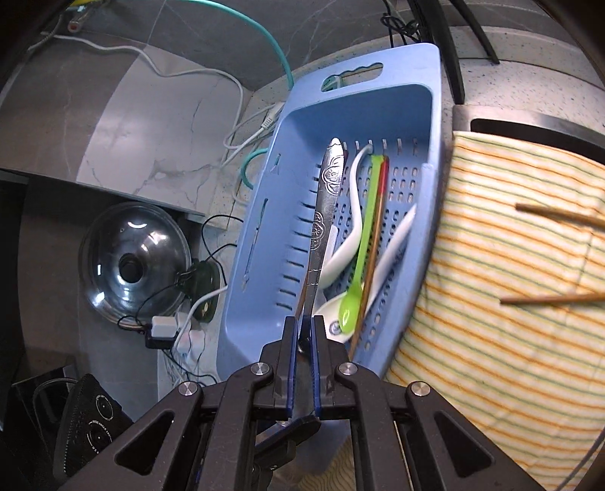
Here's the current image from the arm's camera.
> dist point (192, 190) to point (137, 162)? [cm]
11.9 cm.
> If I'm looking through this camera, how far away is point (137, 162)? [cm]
29.0 cm.
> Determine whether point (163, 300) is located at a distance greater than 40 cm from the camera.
Yes.
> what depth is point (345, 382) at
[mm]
73 mm.
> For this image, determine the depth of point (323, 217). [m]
0.113 m.
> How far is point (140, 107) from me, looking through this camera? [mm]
257 mm.
